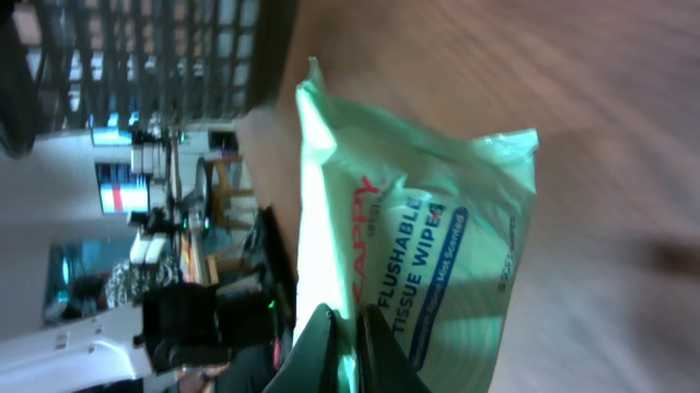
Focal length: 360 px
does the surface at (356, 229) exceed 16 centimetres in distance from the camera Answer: no
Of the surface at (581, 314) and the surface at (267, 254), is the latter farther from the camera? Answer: yes
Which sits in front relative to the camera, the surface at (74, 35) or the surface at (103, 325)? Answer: the surface at (74, 35)
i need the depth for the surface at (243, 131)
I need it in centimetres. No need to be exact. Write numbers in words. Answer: sixty-three centimetres
